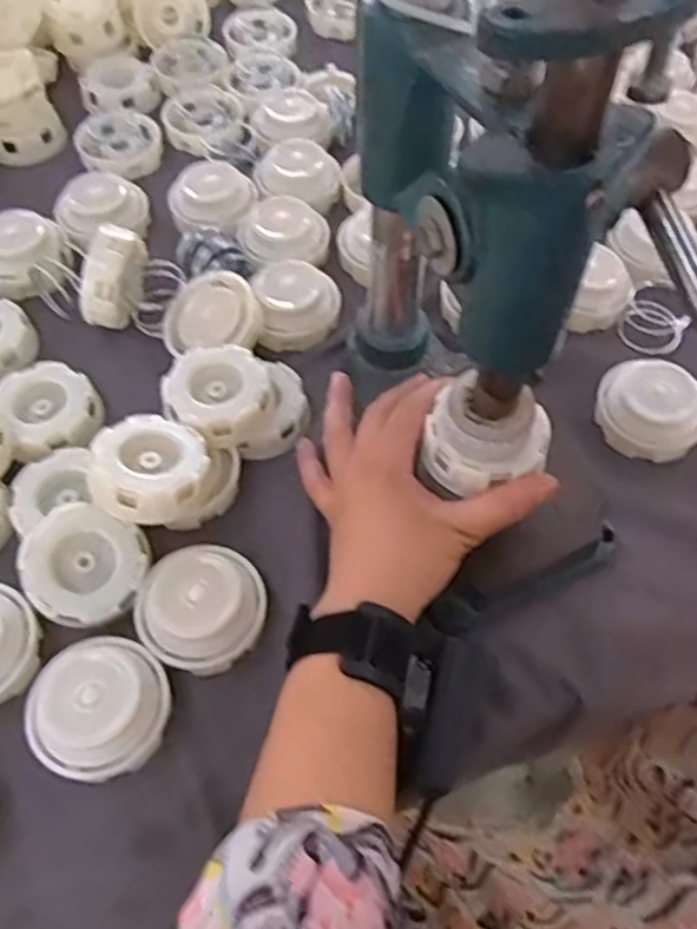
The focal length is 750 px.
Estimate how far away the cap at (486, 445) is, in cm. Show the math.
Edge pixels: (422, 435), (551, 435)
True span ≈ 6.5 cm
Span in the image = 551 - 422 = 129 px
Depth = focal length × true span / span in the image = 750 × 6.5 / 129 = 37.8 cm
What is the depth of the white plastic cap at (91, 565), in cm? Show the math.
Edge pixels: (16, 561), (151, 561)
True span ≈ 7.2 cm
Span in the image = 151 - 16 = 135 px
Depth = focal length × true span / span in the image = 750 × 7.2 / 135 = 40.0 cm
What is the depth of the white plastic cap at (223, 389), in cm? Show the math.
Edge pixels: (160, 396), (273, 396)
True span ≈ 6.7 cm
Span in the image = 273 - 160 = 113 px
Depth = focal length × true span / span in the image = 750 × 6.7 / 113 = 44.5 cm
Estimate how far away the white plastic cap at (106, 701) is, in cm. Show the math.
Edge pixels: (24, 709), (171, 709)
True span ≈ 7.2 cm
Span in the image = 171 - 24 = 147 px
Depth = focal length × true span / span in the image = 750 × 7.2 / 147 = 36.7 cm
